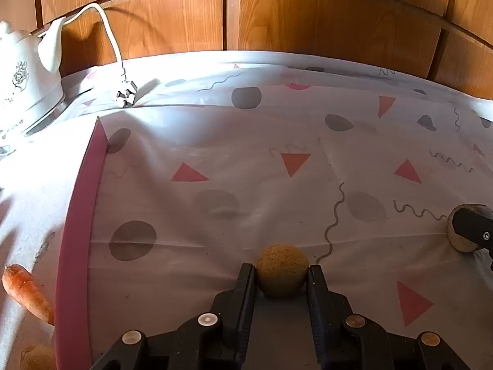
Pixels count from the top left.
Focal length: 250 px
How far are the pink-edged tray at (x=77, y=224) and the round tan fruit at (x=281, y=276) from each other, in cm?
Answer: approx 11.5 centimeters
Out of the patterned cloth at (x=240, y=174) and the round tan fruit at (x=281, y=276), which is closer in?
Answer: Pretty sure it's the round tan fruit.
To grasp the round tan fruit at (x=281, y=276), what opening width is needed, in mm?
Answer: I'd say 24 millimeters.
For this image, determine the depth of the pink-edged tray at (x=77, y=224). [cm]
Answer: I'd say 10.6 centimeters.
